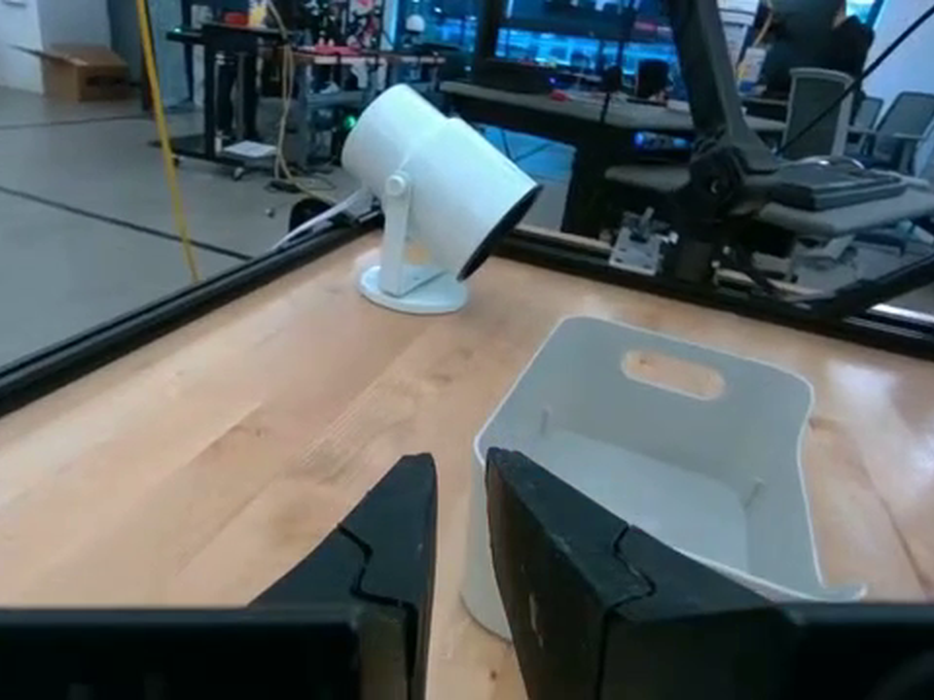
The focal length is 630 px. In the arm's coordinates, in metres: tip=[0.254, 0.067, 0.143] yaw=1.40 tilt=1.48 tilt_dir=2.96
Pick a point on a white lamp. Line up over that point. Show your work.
White lamp: at (452, 187)
Where the gripper would land: below the image
Offset right in the image ≈ 0.034 m
Offset up in the image ≈ 0.431 m
Image right, in the arm's axes = (cos(yaw), sin(yaw)) = (cos(1.40), sin(1.40)) = (0.170, 0.985)
Image up, in the arm's axes = (-sin(yaw), cos(yaw)) = (-0.985, 0.170)
Move = offset right · image right + offset up · image up = 0.034 · (0.170, 0.985) + 0.431 · (-0.985, 0.170) = (-0.419, 0.107) m
Target = tip + move = (0.254, 0.067) + (-0.419, 0.107) = (-0.165, 0.174) m
Distance to move = √((-0.419)² + 0.107²) = 0.432 m
Lined up already (within 0.02 m)? 0.432 ≥ 0.02, so no
